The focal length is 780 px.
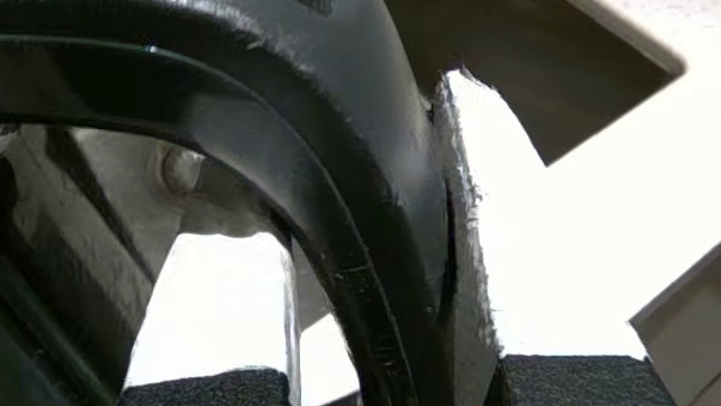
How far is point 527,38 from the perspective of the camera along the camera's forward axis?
0.667 metres

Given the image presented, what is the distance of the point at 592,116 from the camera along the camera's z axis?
0.653 meters

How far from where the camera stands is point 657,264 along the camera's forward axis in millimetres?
463

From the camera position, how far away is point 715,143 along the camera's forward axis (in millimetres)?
522

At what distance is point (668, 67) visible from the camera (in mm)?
578

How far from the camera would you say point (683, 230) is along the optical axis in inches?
18.84

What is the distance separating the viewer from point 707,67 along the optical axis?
22.27 inches

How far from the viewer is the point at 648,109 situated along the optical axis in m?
0.535

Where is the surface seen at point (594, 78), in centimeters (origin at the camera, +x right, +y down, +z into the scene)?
(18.6, -10.0, 63.4)

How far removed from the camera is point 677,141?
1.707ft
